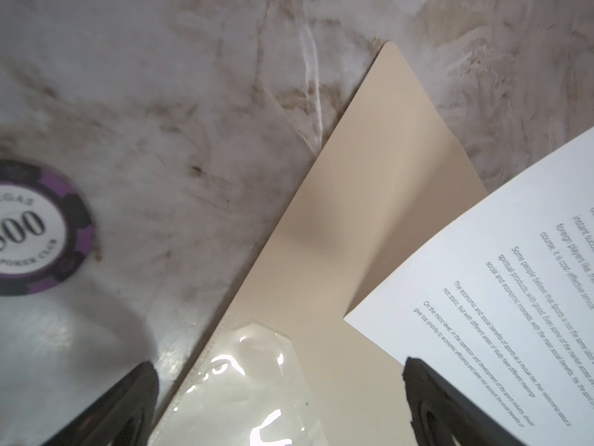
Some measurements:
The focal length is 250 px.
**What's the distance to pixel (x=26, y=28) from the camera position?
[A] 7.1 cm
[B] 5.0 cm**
[A]

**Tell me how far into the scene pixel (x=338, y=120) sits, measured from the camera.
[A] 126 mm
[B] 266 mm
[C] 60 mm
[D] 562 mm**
[A]

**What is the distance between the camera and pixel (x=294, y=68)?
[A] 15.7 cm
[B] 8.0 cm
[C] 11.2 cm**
[C]

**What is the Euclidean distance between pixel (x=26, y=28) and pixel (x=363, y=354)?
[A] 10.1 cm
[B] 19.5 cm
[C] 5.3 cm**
[B]

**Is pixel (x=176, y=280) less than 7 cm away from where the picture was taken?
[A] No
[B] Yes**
[A]

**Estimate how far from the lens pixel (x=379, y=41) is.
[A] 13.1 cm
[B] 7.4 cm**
[A]

